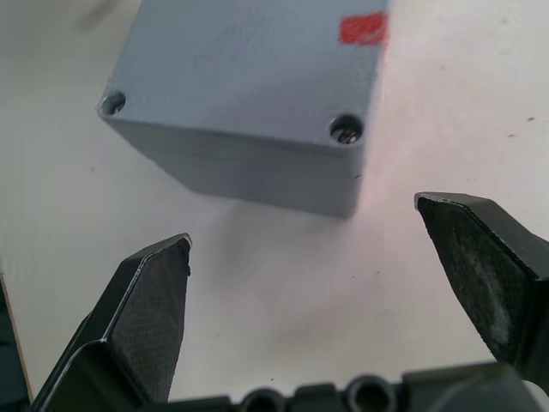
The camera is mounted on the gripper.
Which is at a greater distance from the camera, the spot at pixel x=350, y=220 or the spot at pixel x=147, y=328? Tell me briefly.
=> The spot at pixel x=350, y=220, I'd say.
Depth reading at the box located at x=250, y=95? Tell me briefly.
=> The depth is 3.1 in.
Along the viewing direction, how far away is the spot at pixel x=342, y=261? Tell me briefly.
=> Depth: 4.7 in.
